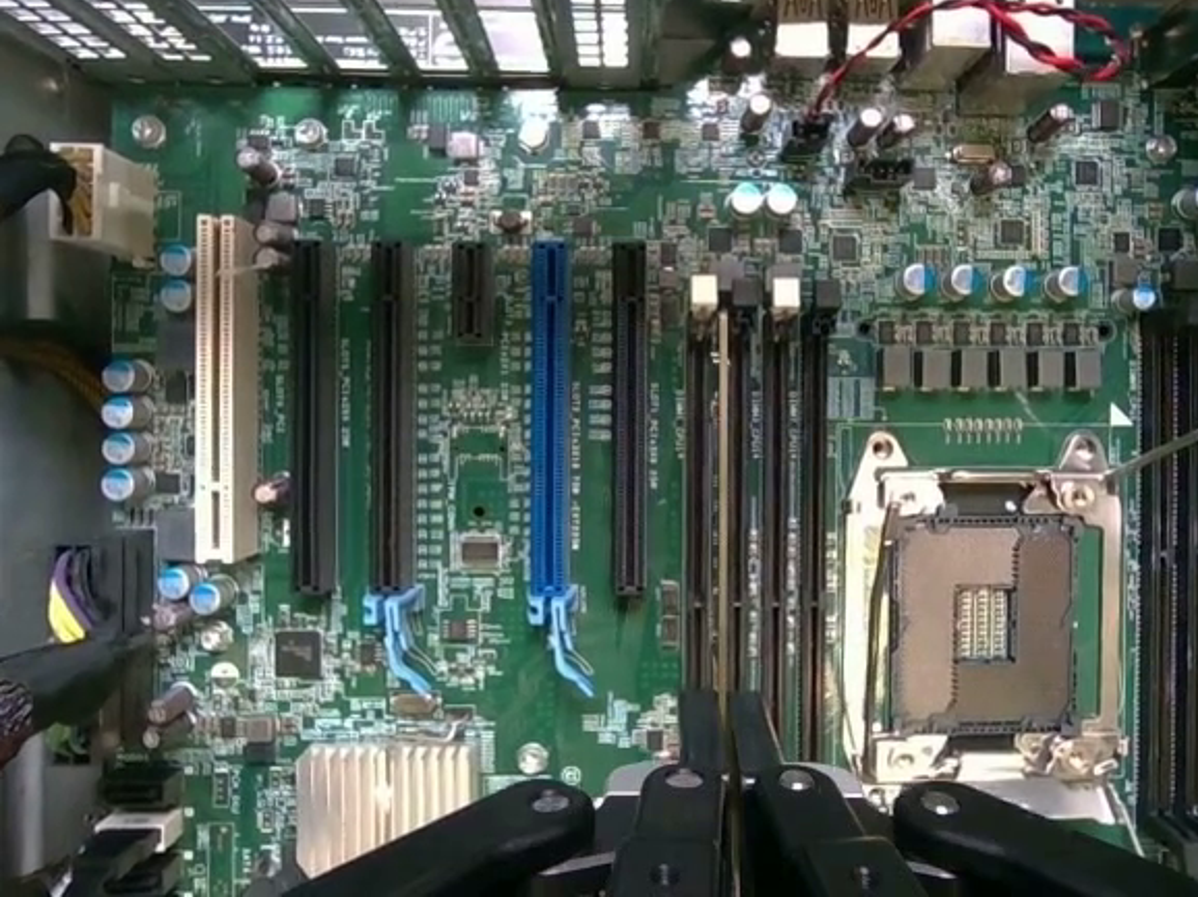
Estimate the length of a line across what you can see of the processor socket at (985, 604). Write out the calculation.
True size ≈ 7.8 cm
Endpoints: (842, 606), (1124, 603)
Apparent size = √((1124 − 842)² + (606 − 603)²) = 282 px
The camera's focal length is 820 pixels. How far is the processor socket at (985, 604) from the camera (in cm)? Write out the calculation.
Depth = focal length × true size ÷ apparent size = 820 × 7.8 ÷ 282 = 22.7 cm
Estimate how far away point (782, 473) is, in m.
0.216
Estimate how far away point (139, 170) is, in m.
0.205
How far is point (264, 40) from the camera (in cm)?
21.2
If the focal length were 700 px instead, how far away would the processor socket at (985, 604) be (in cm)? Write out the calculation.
Depth = focal length × true size ÷ apparent size = 700 × 7.8 ÷ 282 = 19.4 cm
